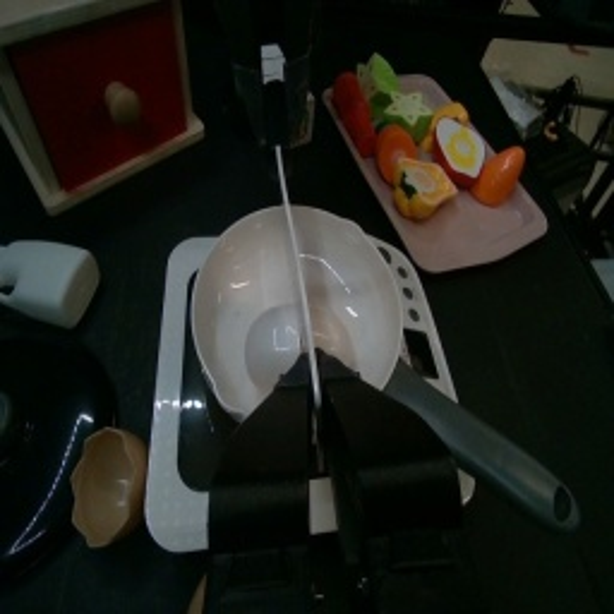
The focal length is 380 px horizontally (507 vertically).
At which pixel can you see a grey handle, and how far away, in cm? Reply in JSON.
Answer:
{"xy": [478, 444], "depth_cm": 18.3}

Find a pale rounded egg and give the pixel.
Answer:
[279, 341]

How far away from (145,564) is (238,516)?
0.547 feet

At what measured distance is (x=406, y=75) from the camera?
0.476 m

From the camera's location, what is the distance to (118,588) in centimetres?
19.4

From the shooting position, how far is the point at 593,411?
10.69 inches

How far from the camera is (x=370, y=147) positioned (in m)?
0.376

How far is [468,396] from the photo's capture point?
0.872 ft

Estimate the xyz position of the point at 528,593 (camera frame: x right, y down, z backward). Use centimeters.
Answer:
(12.7, 12.3, -21.3)

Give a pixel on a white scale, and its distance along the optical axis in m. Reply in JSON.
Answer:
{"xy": [178, 456], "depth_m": 0.191}

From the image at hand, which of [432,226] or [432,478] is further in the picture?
[432,226]

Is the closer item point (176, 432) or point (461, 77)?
point (176, 432)

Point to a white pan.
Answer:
(241, 279)

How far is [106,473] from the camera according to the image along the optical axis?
19.9cm

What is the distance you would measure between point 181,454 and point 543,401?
0.249m

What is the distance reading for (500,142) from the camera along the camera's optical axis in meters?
0.437

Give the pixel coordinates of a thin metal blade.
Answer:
[291, 241]

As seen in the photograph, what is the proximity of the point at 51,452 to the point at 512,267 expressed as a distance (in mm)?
355

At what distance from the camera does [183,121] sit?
349 mm

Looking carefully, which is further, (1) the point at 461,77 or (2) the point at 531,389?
(1) the point at 461,77

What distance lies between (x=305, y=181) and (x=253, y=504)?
1.031 ft

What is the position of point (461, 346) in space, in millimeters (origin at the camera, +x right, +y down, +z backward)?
(117, 22, -285)
